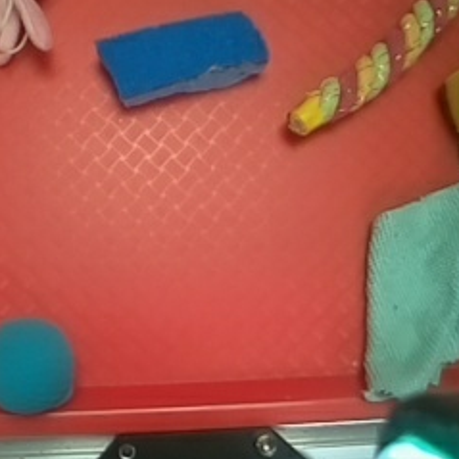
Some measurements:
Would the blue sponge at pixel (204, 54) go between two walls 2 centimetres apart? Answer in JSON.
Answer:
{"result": false}
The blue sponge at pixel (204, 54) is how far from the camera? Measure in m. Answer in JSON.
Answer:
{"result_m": 0.293}
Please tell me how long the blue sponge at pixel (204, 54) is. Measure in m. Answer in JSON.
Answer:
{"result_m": 0.074}
